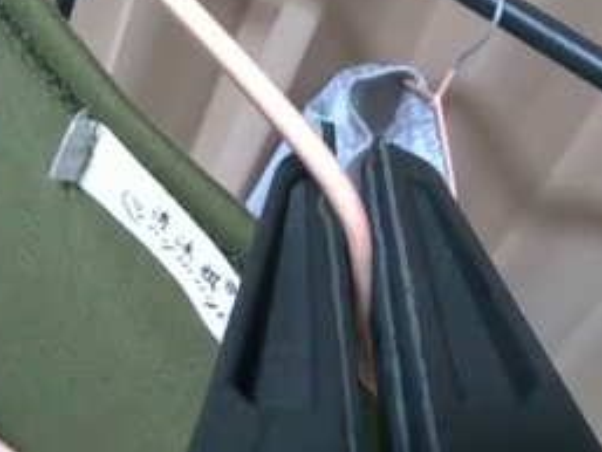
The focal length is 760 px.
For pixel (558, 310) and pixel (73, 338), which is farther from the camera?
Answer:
pixel (558, 310)
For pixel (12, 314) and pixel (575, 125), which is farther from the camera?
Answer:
pixel (575, 125)
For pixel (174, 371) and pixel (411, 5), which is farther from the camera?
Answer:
pixel (411, 5)
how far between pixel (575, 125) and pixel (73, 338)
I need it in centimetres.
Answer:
56.5
